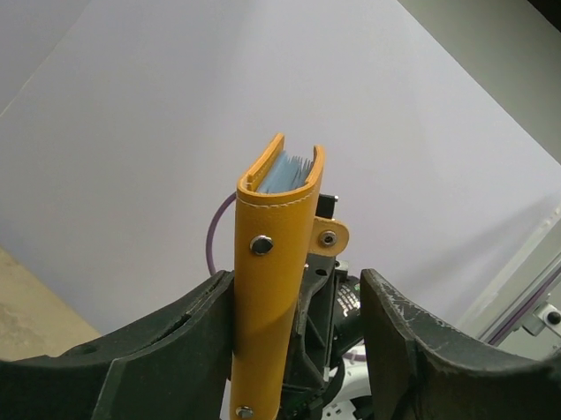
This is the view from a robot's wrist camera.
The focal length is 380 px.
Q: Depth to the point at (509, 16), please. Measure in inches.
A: Its depth is about 85.3 in.
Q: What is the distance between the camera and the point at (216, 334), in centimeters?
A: About 10.9 cm from the camera.
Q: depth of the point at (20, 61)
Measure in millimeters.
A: 793 mm, roughly.
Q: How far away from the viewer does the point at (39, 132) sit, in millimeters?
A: Roughly 834 mm from the viewpoint.
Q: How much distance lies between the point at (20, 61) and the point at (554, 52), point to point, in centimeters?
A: Just about 264.0 cm.
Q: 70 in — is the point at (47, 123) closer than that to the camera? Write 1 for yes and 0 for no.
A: 1
